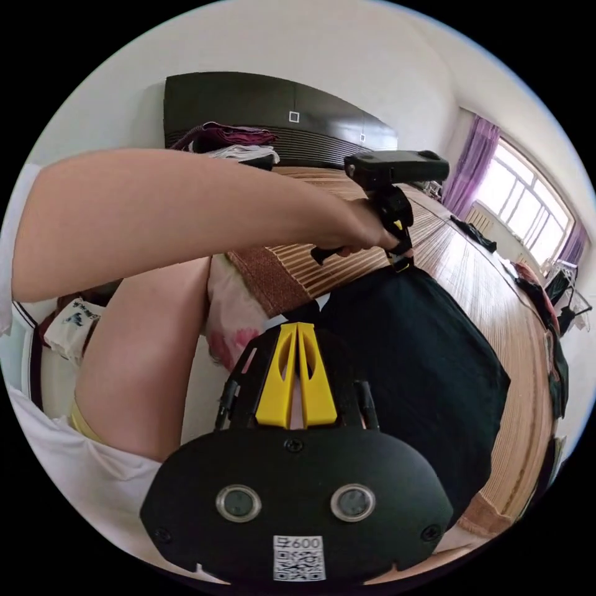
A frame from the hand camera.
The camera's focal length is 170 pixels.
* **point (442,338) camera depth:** 24.5 cm
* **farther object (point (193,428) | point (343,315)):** Point (193,428)
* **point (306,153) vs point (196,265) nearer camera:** Point (196,265)
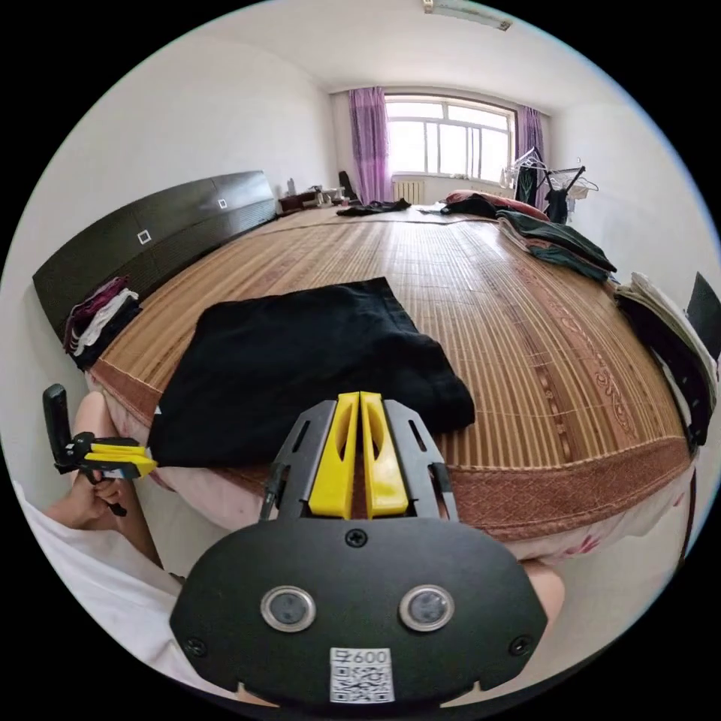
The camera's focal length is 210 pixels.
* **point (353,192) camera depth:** 375.1 cm
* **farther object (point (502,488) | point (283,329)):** Point (283,329)
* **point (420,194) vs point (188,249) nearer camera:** Point (188,249)
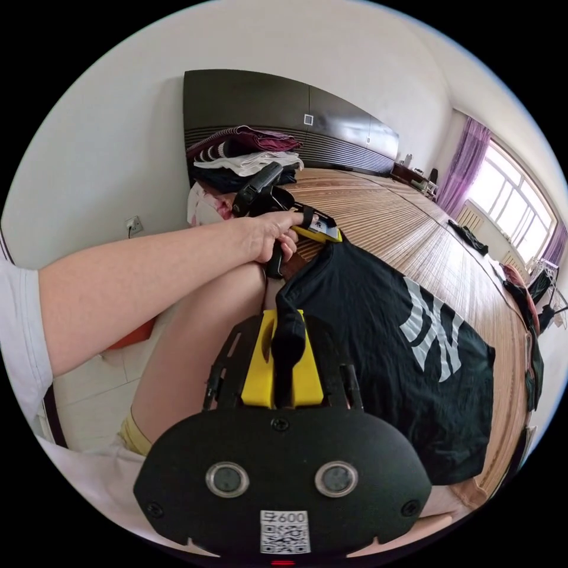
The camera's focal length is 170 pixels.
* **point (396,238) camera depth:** 53.6 cm
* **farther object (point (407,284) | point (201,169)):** Point (201,169)
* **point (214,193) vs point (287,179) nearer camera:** Point (214,193)
